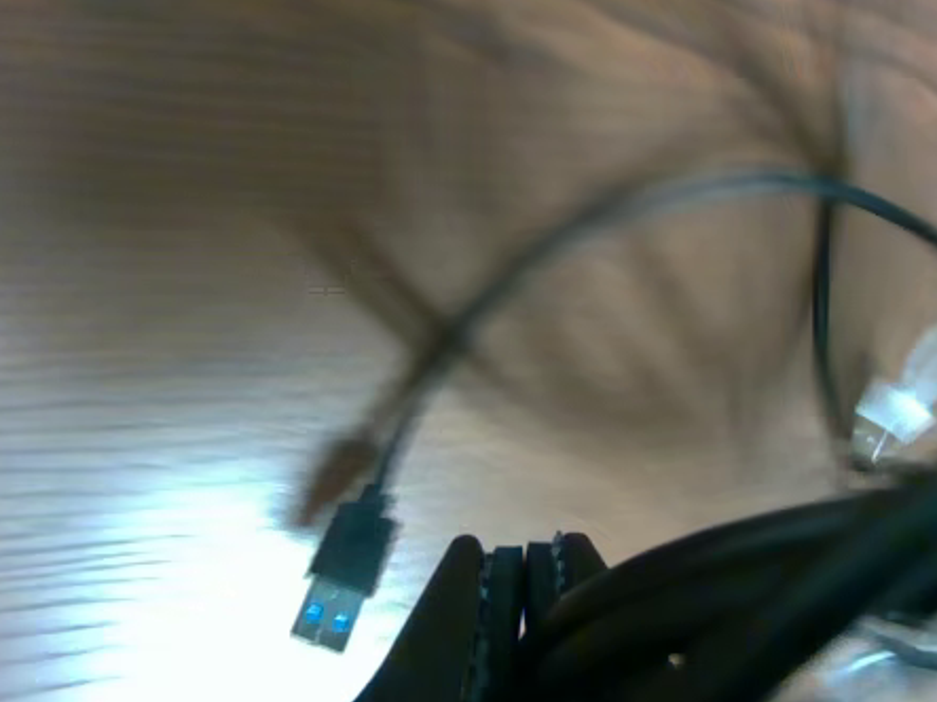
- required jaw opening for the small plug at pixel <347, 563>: 16mm
